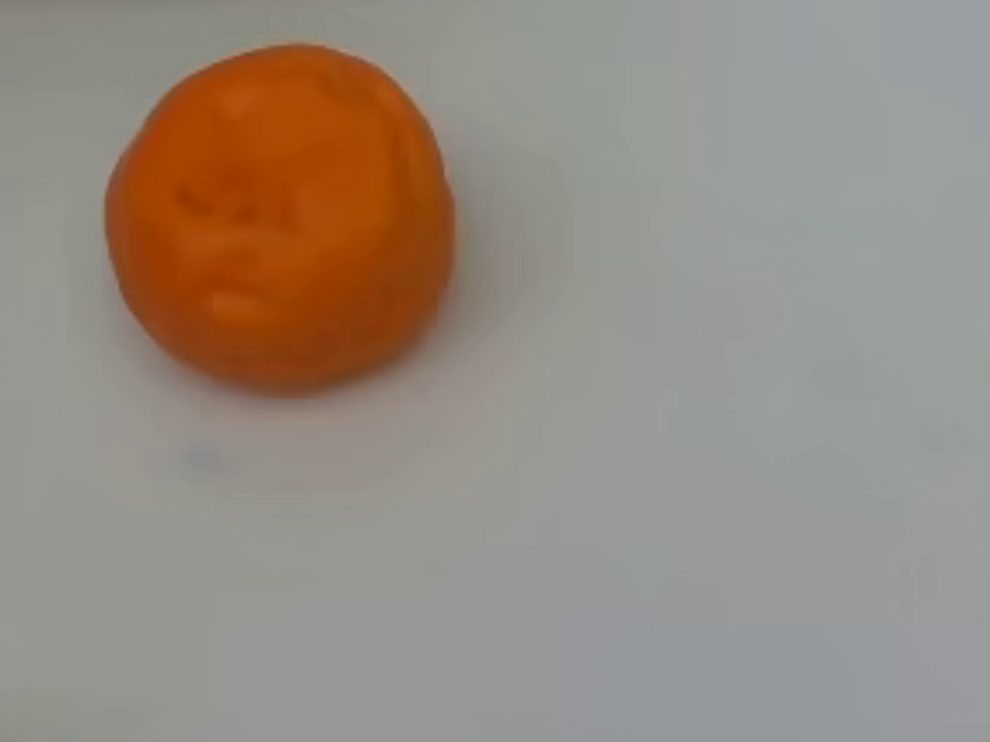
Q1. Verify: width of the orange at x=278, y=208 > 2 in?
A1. Yes.

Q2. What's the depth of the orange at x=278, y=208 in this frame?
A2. 17 in.

